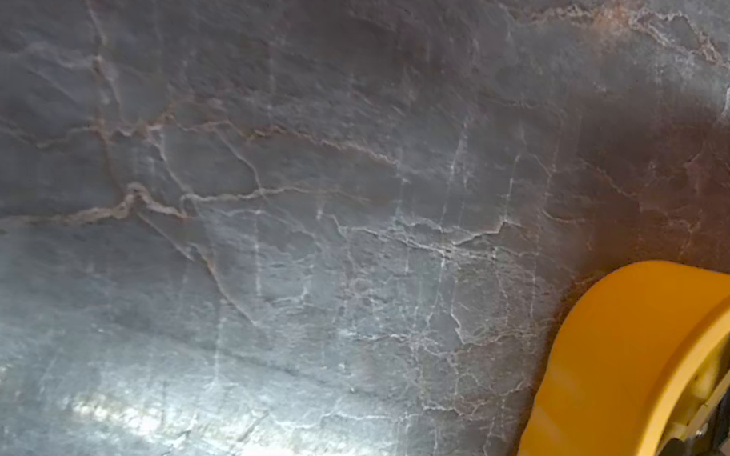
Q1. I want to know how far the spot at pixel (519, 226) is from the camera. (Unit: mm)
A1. Approx. 178 mm

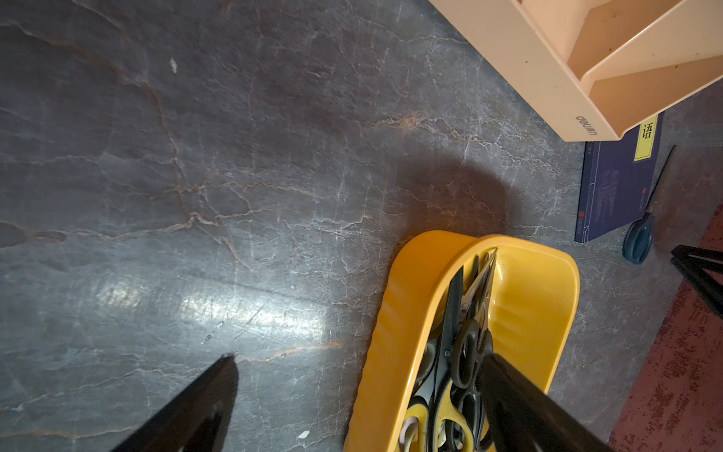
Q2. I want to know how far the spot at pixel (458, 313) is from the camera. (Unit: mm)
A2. Approx. 210 mm

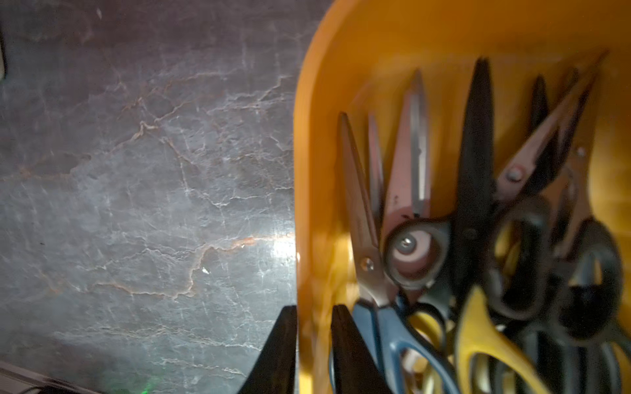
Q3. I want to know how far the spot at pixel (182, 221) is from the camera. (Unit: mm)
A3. Approx. 169 mm

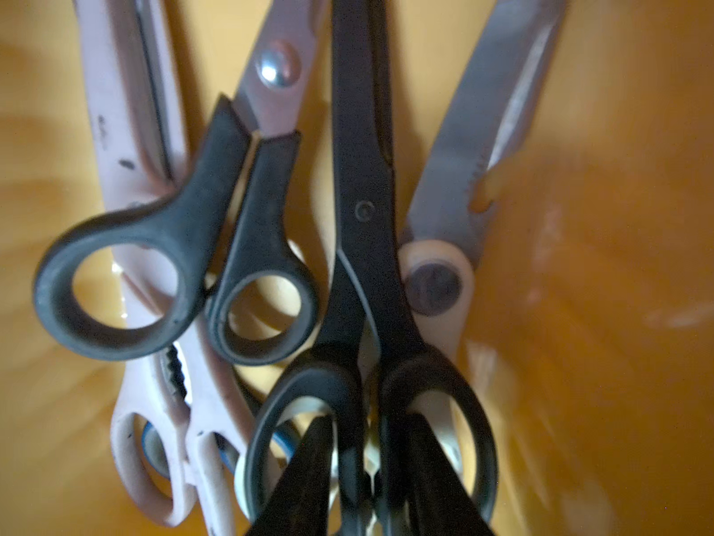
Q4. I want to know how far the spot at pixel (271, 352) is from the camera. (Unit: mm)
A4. Approx. 92 mm

